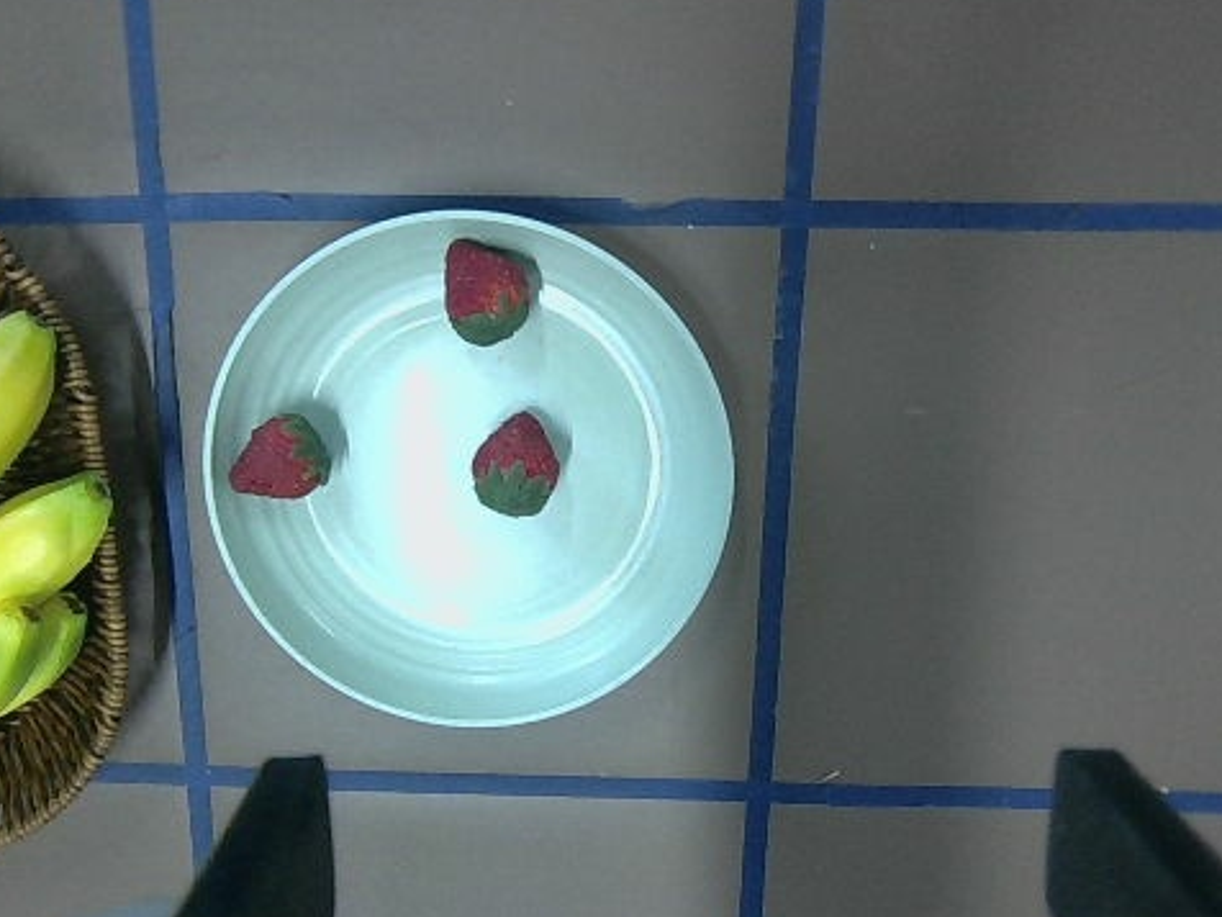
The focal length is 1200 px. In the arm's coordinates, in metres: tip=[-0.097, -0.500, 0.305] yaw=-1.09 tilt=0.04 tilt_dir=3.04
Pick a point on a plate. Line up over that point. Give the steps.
Plate: at (424, 586)
Spot straight below the gripper: (666, 407)
Gap right in the picture ≈ -0.096 m
Gap up in the picture ≈ -0.072 m
Picture right, in the arm's axes = (cos(yaw), sin(yaw)) = (cos(-1.09), sin(-1.09)) = (0.462, -0.887)
Picture up, in the arm's axes = (-sin(yaw), cos(yaw)) = (0.887, 0.462)
Move = gap right × picture right + gap up × picture up = -0.096 × (0.462, -0.887) + (-0.072) × (0.887, 0.462) = (-0.108, 0.052) m
Goal = tip + move = (-0.097, -0.500) + (-0.108, 0.052) = (-0.205, -0.448) m
Distance to move = √((-0.108)² + 0.052²) = 0.120 m
Lined up already (within 0.02 m)? 0.120 ≥ 0.02, so no
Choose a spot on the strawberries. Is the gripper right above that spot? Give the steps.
Strawberries: at (512, 463)
Spot straight below the gripper: (666, 407)
Gap right in the picture ≈ -0.056 m
Gap up in the picture ≈ -0.016 m
Picture right, in the arm's axes = (cos(yaw), sin(yaw)) = (cos(-1.09), sin(-1.09)) = (0.462, -0.887)
Picture up, in the arm's axes = (-sin(yaw), cos(yaw)) = (0.887, 0.462)
Move = gap right × picture right + gap up × picture up = -0.056 × (0.462, -0.887) + (-0.016) × (0.887, 0.462) = (-0.040, 0.042) m
Goal = tip + move = (-0.097, -0.500) + (-0.040, 0.042) = (-0.137, -0.458) m
Distance to move = √((-0.040)² + 0.042²) = 0.058 m
Lined up (within 0.02 m)? 0.058 ≥ 0.02, so no
